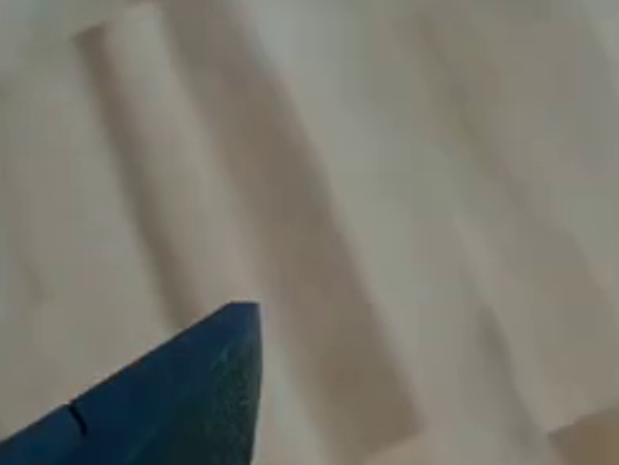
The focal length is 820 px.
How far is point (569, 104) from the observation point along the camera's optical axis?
33.9cm

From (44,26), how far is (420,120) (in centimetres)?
19.1

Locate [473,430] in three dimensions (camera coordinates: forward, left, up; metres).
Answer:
(0.332, -0.067, -0.080)

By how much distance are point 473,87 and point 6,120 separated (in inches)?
8.73

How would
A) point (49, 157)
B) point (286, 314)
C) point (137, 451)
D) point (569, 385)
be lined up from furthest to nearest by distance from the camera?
1. point (49, 157)
2. point (286, 314)
3. point (569, 385)
4. point (137, 451)

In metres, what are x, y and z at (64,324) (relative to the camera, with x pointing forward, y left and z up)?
(0.381, 0.108, -0.041)

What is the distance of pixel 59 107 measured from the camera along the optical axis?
39.7 centimetres

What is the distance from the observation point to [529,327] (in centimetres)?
33.2

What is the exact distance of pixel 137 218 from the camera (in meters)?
0.380

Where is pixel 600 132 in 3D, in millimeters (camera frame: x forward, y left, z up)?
(335, -123, 42)

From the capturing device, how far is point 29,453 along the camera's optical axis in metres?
0.068

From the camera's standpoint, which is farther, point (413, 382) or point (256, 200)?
point (256, 200)

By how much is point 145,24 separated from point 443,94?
14.6 cm

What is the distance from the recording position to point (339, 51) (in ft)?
1.205

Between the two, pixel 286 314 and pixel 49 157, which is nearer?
pixel 286 314

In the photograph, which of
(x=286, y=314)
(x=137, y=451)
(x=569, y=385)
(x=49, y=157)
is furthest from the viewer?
(x=49, y=157)

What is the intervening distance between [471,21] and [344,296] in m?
0.133

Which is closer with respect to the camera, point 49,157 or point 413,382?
point 413,382

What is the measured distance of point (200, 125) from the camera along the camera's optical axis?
379 mm

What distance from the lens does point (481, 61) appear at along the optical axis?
0.351 m

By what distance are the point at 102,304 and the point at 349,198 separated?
12.1cm

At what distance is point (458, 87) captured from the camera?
352 millimetres
